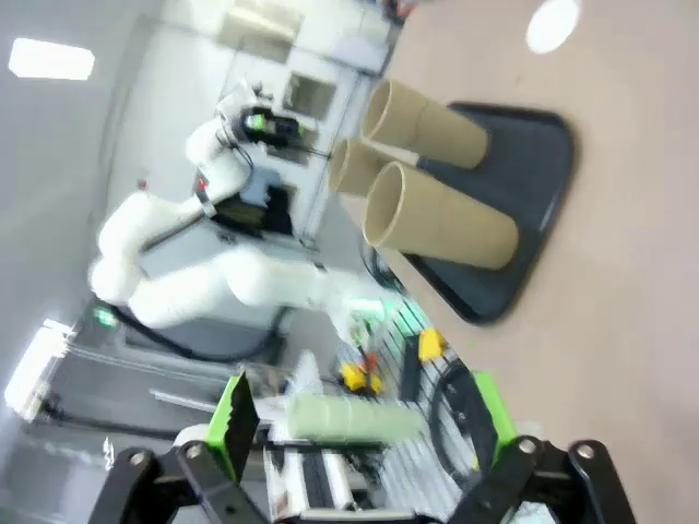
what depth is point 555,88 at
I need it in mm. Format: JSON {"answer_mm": 390}
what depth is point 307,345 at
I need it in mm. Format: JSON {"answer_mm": 3831}
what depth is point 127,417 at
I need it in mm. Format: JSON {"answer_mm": 2825}
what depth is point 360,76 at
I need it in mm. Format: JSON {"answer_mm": 3781}
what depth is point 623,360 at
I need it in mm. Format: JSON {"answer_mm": 268}
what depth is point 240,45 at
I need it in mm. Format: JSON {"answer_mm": 3378}
